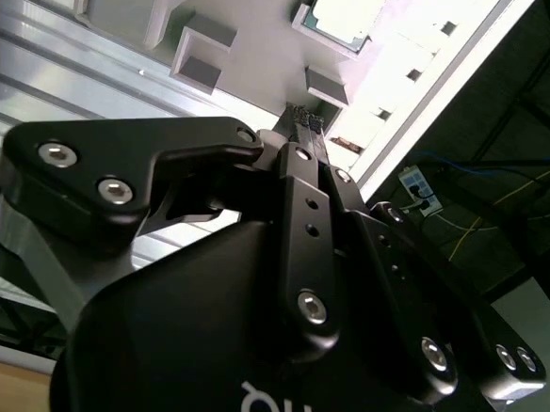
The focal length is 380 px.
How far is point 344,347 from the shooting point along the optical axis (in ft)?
0.252

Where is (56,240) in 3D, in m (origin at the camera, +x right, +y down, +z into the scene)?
(-0.043, 0.007, 0.073)

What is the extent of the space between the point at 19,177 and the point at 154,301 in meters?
0.035

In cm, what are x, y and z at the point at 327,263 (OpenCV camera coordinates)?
(1.2, 1.3, 8.4)

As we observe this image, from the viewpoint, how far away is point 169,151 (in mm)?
92

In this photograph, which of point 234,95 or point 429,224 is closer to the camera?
point 234,95

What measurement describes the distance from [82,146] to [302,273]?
0.177 ft

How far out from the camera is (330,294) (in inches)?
3.00

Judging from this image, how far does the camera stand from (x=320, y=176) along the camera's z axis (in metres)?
0.136

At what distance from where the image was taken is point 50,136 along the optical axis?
7.6 cm

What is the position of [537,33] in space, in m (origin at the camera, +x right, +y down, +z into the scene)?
(0.730, -0.481, 1.029)

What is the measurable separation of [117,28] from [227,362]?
14.2 cm

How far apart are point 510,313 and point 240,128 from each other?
1.859 metres

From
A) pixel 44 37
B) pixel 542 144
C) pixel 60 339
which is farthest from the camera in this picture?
pixel 60 339

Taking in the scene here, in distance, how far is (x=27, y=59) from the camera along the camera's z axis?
0.299m

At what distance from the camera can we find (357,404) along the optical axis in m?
0.068

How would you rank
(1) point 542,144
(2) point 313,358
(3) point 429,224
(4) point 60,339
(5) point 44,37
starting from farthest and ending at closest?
(4) point 60,339 → (3) point 429,224 → (1) point 542,144 → (5) point 44,37 → (2) point 313,358

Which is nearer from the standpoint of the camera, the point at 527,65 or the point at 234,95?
the point at 234,95

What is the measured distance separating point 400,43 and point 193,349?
29.1 cm

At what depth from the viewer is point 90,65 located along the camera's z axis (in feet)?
0.987

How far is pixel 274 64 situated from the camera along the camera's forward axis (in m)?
0.292

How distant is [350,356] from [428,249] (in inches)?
2.37

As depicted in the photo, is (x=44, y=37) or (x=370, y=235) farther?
(x=44, y=37)
